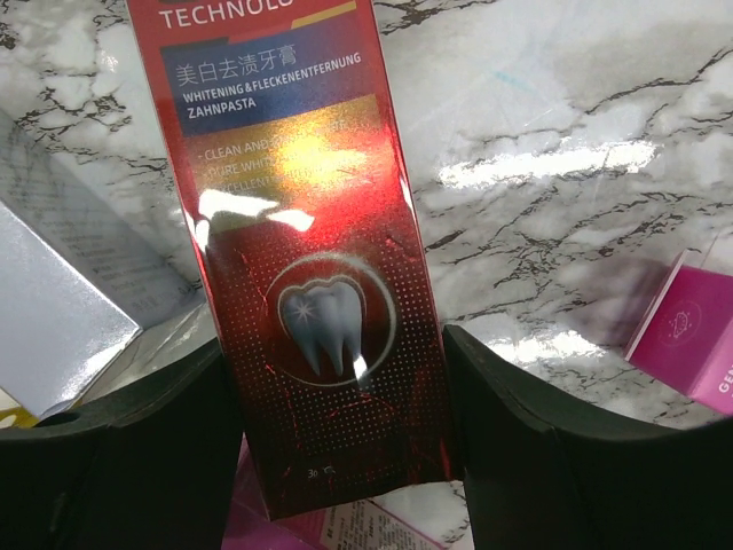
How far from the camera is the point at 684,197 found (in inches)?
5.82

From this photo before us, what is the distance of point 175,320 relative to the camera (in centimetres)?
13.6

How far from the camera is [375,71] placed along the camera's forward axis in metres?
0.104

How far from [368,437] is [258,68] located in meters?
0.093

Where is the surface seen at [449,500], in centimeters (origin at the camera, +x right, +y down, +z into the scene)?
(2.9, 8.0, 16.2)

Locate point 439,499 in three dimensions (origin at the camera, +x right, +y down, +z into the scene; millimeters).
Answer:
(25, 79, 162)

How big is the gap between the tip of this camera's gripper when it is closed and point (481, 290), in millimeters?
47

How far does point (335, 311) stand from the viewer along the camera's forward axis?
0.364 feet

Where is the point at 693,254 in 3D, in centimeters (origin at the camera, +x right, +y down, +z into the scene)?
(11.0, -0.9, 15.0)

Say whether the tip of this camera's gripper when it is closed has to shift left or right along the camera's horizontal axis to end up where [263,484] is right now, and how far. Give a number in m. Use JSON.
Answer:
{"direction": "left", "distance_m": 0.021}

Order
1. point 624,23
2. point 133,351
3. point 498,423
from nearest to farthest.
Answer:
point 498,423 < point 133,351 < point 624,23

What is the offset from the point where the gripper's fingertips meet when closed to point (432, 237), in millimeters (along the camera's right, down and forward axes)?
(27, -33, 0)

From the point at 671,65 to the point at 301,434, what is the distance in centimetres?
16.0

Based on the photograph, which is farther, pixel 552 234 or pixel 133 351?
pixel 552 234

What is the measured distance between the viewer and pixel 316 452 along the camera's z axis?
0.375ft

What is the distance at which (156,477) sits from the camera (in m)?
0.077

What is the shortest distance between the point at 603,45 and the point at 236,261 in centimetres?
13.2

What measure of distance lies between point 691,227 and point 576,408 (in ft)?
0.351

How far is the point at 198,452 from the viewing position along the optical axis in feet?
0.313

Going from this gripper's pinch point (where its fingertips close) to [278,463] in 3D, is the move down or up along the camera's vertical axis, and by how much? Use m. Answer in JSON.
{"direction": "down", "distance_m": 0.028}

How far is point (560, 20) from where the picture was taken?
0.140 m

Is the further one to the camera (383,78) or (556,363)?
(556,363)

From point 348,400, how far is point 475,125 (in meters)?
0.095

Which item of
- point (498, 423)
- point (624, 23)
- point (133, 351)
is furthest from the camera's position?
point (624, 23)

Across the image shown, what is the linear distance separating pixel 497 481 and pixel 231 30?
0.116 metres

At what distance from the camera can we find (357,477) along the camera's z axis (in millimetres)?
115
